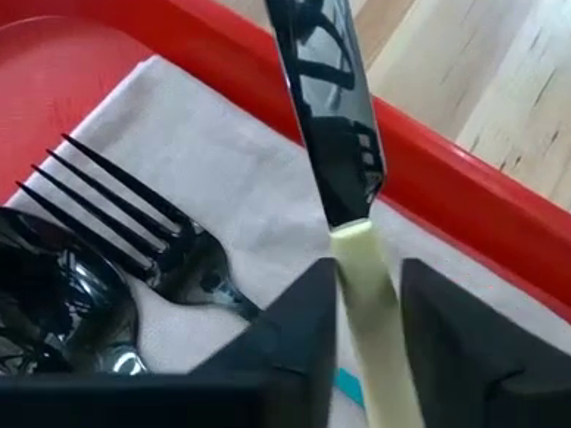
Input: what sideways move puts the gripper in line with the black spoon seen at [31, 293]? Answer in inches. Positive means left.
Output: +3.8
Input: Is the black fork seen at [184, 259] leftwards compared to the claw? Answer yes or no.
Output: Yes
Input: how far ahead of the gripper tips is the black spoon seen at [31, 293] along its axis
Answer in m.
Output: 0.021
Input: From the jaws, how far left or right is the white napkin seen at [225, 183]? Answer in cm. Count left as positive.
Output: +4.7
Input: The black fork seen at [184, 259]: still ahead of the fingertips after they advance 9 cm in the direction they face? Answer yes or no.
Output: No
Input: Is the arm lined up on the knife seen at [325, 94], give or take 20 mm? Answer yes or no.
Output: No
